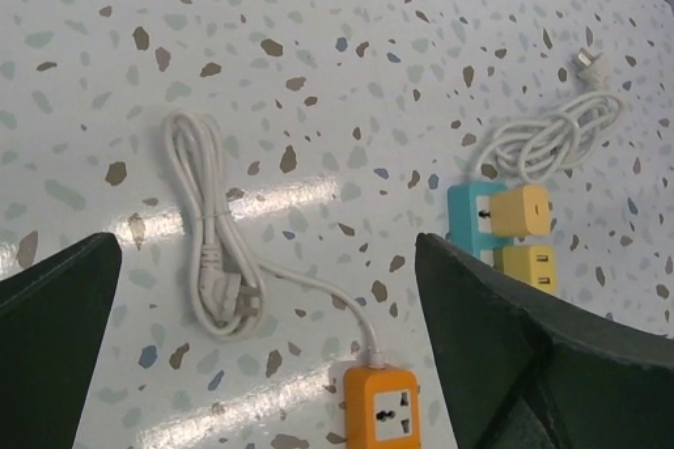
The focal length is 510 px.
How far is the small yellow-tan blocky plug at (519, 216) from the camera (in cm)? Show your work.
True size ≈ 4.2 cm
Opposite edges: (518, 188), (521, 236)
Size in pixels = √((521 - 518)² + (236 - 188)²) = 48 px
Distance from the camera = focal length · true size / size in pixels = 510 · 4.2 / 48 = 44.6 cm
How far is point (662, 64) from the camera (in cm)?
66.8
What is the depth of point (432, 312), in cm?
13.0
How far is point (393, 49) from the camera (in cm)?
50.6
